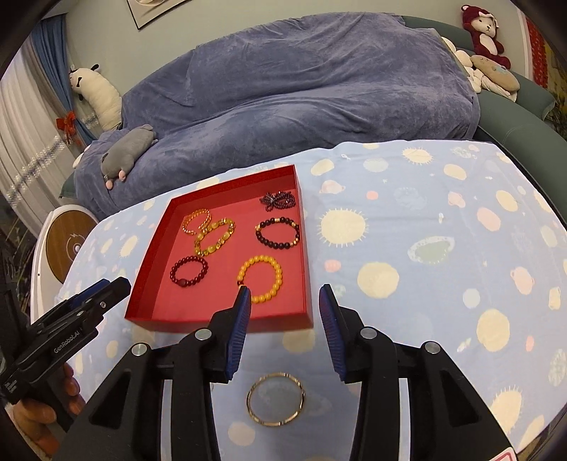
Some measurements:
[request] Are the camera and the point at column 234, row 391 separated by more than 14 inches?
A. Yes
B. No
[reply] B
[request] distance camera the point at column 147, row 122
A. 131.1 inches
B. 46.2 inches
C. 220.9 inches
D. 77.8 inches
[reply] B
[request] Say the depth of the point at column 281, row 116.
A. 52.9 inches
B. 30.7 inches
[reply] B
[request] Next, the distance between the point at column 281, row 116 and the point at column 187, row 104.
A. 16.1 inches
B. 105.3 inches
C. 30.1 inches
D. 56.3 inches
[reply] C
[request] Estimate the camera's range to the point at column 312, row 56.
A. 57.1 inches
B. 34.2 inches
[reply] B
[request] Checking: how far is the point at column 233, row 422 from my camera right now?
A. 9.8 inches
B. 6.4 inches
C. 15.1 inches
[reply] B
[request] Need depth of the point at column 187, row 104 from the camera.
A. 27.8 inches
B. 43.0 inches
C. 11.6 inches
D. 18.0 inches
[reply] B
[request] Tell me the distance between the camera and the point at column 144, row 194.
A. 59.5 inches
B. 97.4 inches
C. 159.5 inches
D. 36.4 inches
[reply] D
